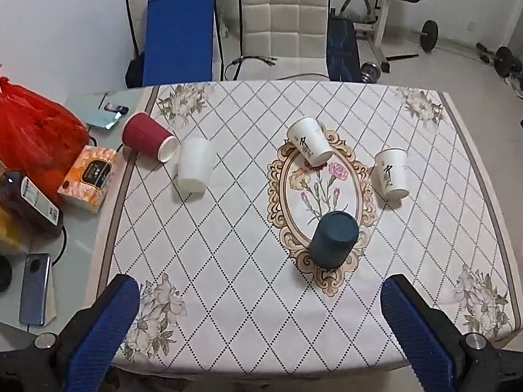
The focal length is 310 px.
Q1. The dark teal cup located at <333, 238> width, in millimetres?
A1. 66 mm

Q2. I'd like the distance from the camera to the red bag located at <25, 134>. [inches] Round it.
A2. 20 in

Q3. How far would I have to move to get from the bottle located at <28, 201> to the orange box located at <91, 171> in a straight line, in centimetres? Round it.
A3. 16 cm

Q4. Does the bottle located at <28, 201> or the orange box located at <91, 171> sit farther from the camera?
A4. the orange box

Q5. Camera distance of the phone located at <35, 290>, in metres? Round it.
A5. 0.49 m

